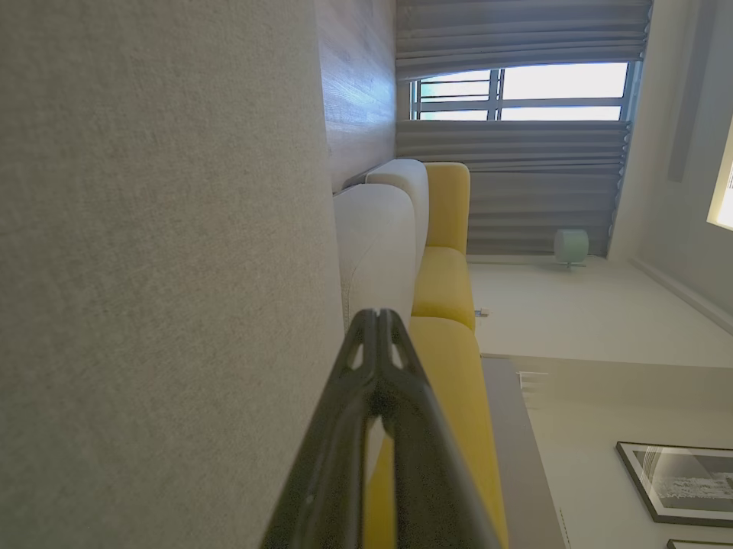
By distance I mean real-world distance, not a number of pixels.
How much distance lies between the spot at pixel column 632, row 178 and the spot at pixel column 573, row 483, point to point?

111.2 in.

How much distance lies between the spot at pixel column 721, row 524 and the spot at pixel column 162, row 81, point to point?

82.0 in.

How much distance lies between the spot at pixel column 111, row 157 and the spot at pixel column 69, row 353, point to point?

2.5 in.

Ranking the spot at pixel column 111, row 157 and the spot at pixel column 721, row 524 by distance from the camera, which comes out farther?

The spot at pixel column 721, row 524.

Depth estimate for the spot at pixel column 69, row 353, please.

4.3 in.

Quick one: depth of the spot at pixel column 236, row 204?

7.5 in.

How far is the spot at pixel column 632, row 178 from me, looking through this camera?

125.9 in.

